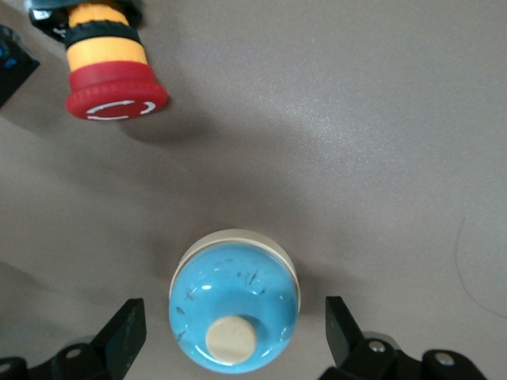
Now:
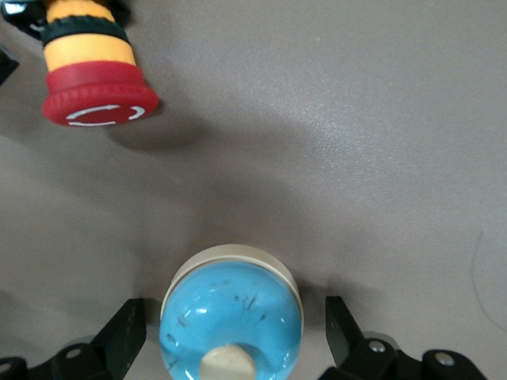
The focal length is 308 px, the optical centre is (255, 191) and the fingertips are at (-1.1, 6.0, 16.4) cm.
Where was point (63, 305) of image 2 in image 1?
[76, 291]
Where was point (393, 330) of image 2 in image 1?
[386, 315]
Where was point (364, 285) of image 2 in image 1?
[356, 267]
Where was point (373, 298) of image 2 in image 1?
[365, 280]
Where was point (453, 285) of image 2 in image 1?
[438, 267]
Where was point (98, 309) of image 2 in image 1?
[109, 293]
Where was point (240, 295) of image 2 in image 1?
[242, 272]
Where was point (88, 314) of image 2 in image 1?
[99, 298]
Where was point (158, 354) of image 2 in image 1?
[168, 328]
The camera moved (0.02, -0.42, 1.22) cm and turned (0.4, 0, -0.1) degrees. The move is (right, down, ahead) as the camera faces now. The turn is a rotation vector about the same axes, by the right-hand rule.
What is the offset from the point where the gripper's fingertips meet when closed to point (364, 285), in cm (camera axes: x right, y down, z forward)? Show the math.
Match in image 1: (356, 267)
Lens distortion: small
With the camera's turn undone = (356, 267) rotated by (-0.4, 0, 0.1) degrees = (356, 269)
Parallax in y = 269 - 285 = -16 px
Pixels from centre = 269 - 191 = 78 px
Depth = (focal length * move down - pixels from centre * move ahead) / parallax = (308 * (-0.42) - 78 * 1.22) / (-16) = (-129.36 - 95.16) / (-16) = -224.52 / (-16) = 14.0 cm
Right of the camera = (x - centre x) * depth / focal length = (364 - 255) * 14.0 / 308 = 5.0 cm
Down from the camera = (y - centre y) * depth / focal length = (285 - 191) * 14.0 / 308 = 4.3 cm
Offset = (right, down, depth) - fingertips = (5.0, 4.3, 14.0) - (-1.1, 6.0, 16.4) = (6.1, -1.7, -2.4) cm
If I closed now, would that point be between the fingertips? no
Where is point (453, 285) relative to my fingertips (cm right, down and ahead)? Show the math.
Match in image 1: (438, 267)
Lens distortion: small
With the camera's turn undone = (438, 267) rotated by (-0.4, 0, 0.1) degrees = (438, 270)
Parallax in x = 438 - 453 = -15 px
Pixels from centre = 438 - 255 = 183 px
Depth = (focal length * move right - pixels from centre * move ahead) / parallax = (308 * 0.02 - 183 * 1.22) / (-15) = (6.16 - 223.26) / (-15) = -217.1 / (-15) = 14.5 cm
Right of the camera ≈ 9.5 cm
Down from the camera ≈ 4.5 cm
Offset = (right, down, depth) - fingertips = (9.5, 4.5, 14.5) - (-1.1, 6.0, 16.4) = (10.6, -1.5, -1.9) cm
If I closed now, would that point be between the fingertips? no
